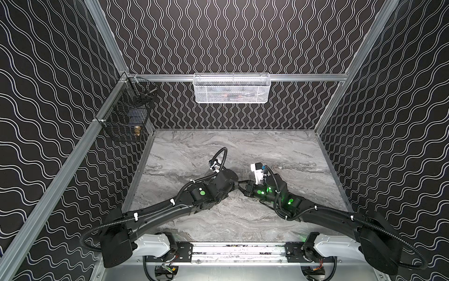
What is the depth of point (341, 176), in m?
1.019
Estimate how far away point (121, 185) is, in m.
0.920
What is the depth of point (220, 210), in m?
0.878
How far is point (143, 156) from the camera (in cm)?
113.9
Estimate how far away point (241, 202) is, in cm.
90.6
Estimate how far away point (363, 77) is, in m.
0.850
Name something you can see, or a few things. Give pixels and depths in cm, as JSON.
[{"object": "aluminium linear rail base", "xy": [216, 253], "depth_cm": 77.0}, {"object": "aluminium horizontal back rail", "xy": [131, 77], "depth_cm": 92.6}, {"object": "brass padlock in basket", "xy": [137, 128], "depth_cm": 82.0}, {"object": "black wire mesh basket", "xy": [125, 118], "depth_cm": 94.8}, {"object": "white wire mesh basket", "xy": [246, 90], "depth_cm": 96.2}]
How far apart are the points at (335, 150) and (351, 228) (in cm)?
74.0
